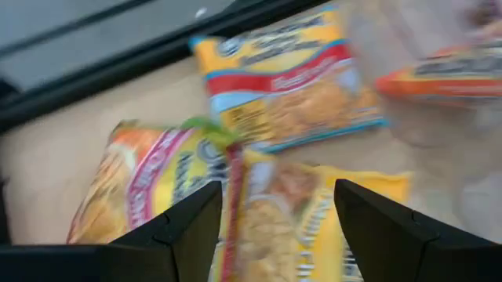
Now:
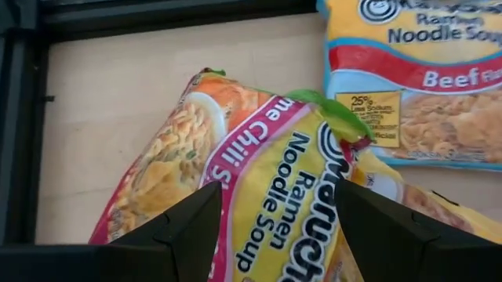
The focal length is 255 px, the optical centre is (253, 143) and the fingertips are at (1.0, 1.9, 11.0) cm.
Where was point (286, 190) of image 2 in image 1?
[183, 194]
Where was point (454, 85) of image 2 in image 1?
[293, 84]
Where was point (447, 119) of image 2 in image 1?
[296, 108]
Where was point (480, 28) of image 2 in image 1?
[296, 42]
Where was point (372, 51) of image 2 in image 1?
[232, 76]
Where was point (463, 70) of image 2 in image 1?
[296, 72]
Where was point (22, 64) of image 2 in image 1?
out of view
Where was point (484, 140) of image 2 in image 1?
[323, 116]
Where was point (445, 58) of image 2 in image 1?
[282, 67]
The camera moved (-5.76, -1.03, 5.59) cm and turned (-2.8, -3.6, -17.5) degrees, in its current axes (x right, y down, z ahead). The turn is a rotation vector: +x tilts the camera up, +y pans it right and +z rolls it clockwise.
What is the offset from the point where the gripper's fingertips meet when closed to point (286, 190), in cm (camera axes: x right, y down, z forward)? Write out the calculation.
Match in image 1: (183, 194)
Lens distortion: small
With the camera's turn undone = (183, 194) rotated by (2.8, 3.6, 17.5) degrees = (190, 160)
Shift in x = 190 − 286 = -96 px
Pixels from centre = 190 − 253 = -63 px
Depth = (focal length × move right − pixels from centre × move ahead) / shift = (255 × (-5.76) − (-63) × 5.59) / (-96) = (-1468.8 − (-352.17)) / (-96) = -1116.63 / (-96) = 11.6 cm
Right of the camera = (x − centre x) × depth / focal length = (286 − 253) × 11.6 / 255 = 1.5 cm
Down from the camera = (y − centre y) × depth / focal length = (190 − 143) × 11.6 / 255 = 2.1 cm
From the fingertips = (right, down, depth) − fingertips = (1.5, 2.1, 11.6) − (1.0, 1.9, 11.0) = (0.5, 0.2, 0.6) cm
Is that point where the fingertips would close? maybe
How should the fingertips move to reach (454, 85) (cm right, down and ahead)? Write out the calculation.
Match in image 1: (293, 84)
Lens distortion: small
With the camera's turn undone = (293, 84) rotated by (2.8, 3.6, 17.5) degrees = (328, 88)
Shift in x = 328 − 454 = -126 px
Pixels from centre = 328 − 253 = 75 px
Depth = (focal length × move right − pixels from centre × move ahead) / shift = (255 × (-5.76) − 75 × 5.59) / (-126) = (-1468.8 − 419.25) / (-126) = -1888.05 / (-126) = 15.0 cm
Right of the camera ≈ 12.0 cm
Down from the camera ≈ -3.5 cm
From the fingertips = (right, down, depth) − fingertips = (12.0, -3.5, 15.0) − (1.0, 1.9, 11.0) = (11.0, -5.4, 4.0) cm
Is that point where the fingertips would close? no
